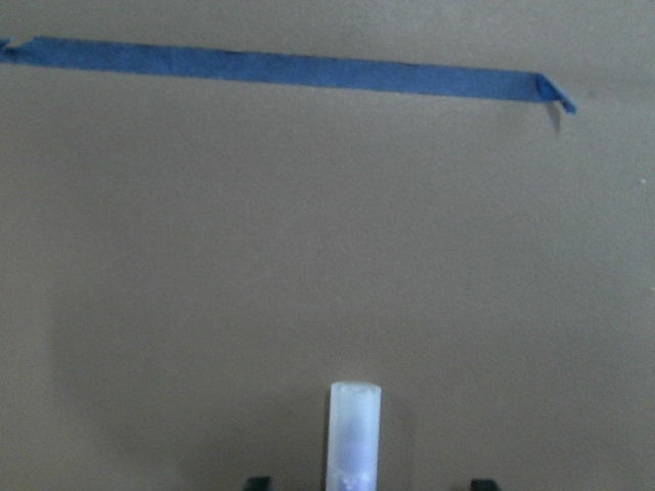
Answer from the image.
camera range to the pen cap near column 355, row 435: 5.7in
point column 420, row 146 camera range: 6.2in
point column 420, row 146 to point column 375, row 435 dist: 3.7in
